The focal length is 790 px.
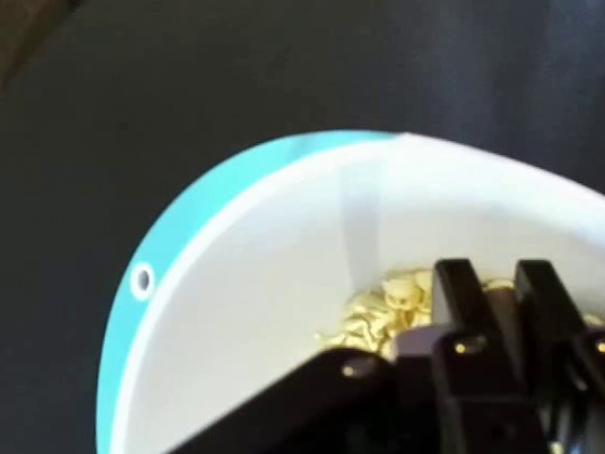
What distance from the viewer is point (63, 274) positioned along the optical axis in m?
0.618

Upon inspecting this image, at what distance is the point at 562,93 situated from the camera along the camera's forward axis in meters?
0.397

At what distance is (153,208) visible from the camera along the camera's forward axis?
56.2cm

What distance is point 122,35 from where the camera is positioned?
1.883 ft

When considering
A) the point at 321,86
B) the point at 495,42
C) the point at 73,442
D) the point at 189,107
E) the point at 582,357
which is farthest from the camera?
the point at 73,442

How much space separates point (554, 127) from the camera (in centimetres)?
39.9

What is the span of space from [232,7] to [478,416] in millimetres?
456

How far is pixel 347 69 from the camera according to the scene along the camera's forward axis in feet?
1.543

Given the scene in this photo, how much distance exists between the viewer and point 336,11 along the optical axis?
1.552 feet

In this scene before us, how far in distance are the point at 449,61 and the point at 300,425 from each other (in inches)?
14.03

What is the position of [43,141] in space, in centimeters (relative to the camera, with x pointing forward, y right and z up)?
(62.8, -19.8, 6.6)

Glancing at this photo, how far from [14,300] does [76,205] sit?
10.6 cm

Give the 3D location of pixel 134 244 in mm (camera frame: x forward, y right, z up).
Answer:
(573, -118, -13)

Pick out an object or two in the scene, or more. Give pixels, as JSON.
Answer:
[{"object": "brown handle", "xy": [503, 308]}]

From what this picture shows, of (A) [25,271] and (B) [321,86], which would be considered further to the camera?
(A) [25,271]

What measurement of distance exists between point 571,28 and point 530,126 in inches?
2.05

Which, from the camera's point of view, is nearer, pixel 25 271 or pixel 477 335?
pixel 477 335

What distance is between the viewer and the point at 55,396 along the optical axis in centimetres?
62.5
